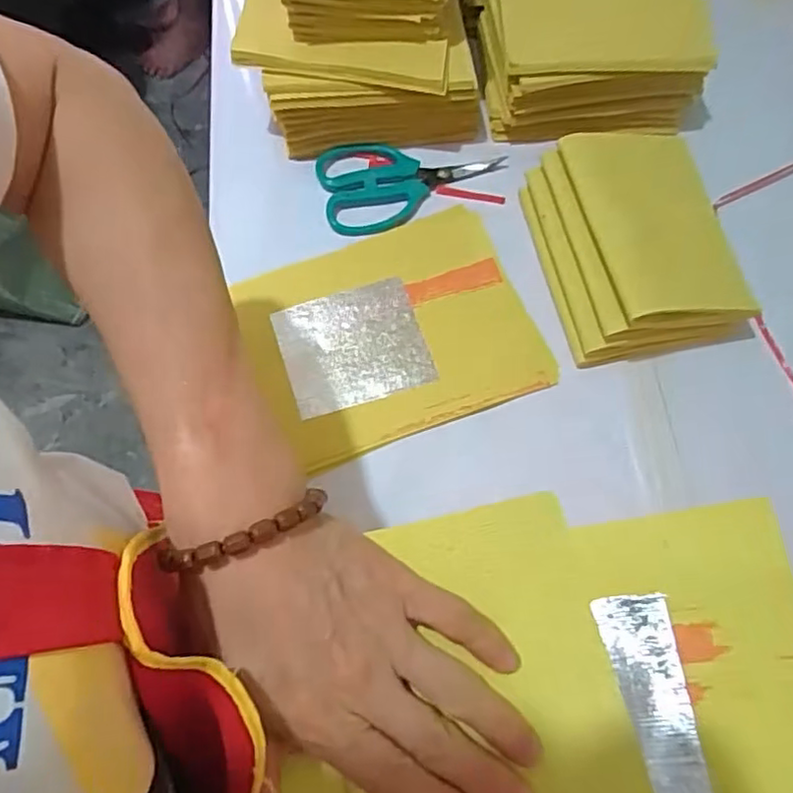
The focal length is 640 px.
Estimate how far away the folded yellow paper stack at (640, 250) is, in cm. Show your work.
Opposite edges: (585, 133), (661, 353)
Actual size parallel to the image plane ≈ 17.2 cm
Apparent size = sqrt((661 - 585)^2 + (353 - 133)^2) = 233 px
Distance = focal length * actual size / apparent size = 640 * 17.2 / 233 = 47.2 cm
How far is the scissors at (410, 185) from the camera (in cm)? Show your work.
Opposite edges: (315, 166), (503, 166)
Actual size parallel to the image plane ≈ 15.4 cm
Apparent size = 503 - 315 = 188 px
Distance = focal length * actual size / apparent size = 640 * 15.4 / 188 = 52.4 cm
